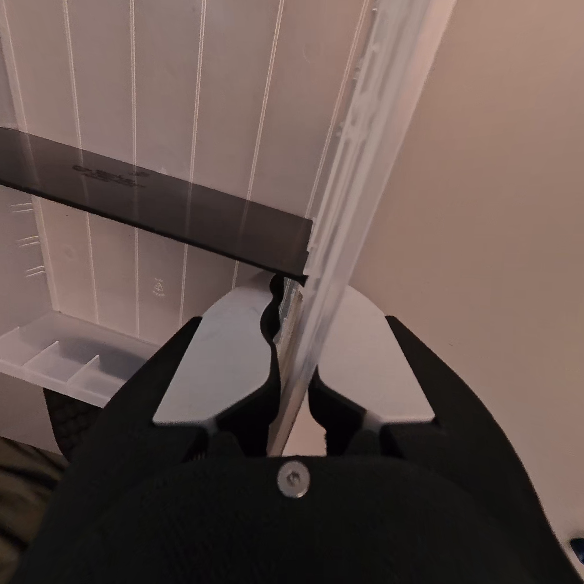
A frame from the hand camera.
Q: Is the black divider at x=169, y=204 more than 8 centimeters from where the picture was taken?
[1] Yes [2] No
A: [1]
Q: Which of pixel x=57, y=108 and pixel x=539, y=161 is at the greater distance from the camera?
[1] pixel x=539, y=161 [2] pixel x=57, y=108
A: [2]
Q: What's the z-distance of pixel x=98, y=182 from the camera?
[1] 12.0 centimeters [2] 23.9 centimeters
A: [1]
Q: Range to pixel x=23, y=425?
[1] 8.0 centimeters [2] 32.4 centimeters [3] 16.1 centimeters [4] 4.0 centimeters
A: [2]
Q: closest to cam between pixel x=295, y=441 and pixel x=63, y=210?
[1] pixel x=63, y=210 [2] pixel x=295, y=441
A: [1]
